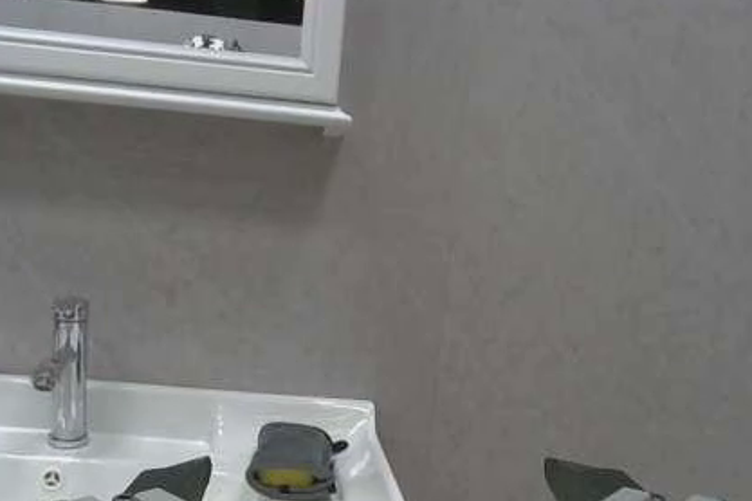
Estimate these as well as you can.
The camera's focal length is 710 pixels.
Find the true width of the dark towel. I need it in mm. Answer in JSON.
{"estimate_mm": 99}
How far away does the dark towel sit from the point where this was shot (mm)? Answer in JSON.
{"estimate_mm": 812}
